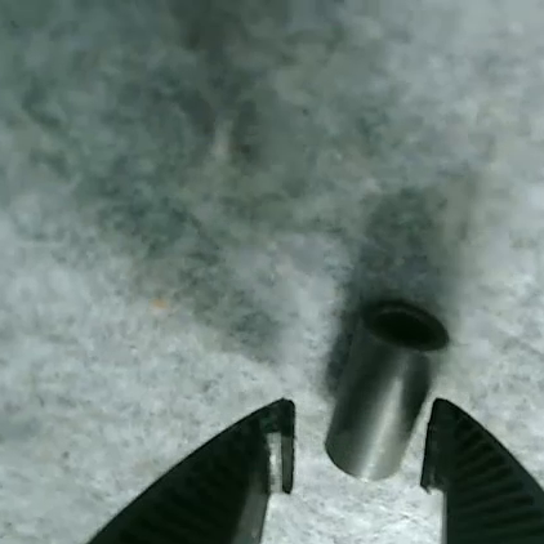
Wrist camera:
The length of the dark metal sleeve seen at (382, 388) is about 0.04 m.
